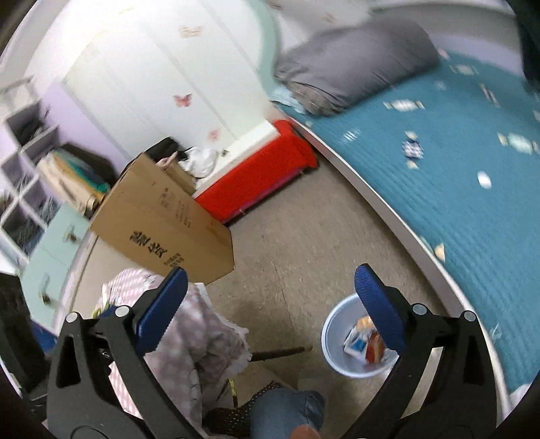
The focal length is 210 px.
The point at (285, 288) — depth? Round it. 95 centimetres
Work out how far the point at (334, 195) is from the camera's viewpoint. Round it. 115 centimetres
Which of these two is further from the camera: the point at (240, 121), the point at (118, 297)? the point at (240, 121)
I need the actual distance from the point at (334, 195) to the point at (240, 121), not the on-screen one. Round it. 84 centimetres
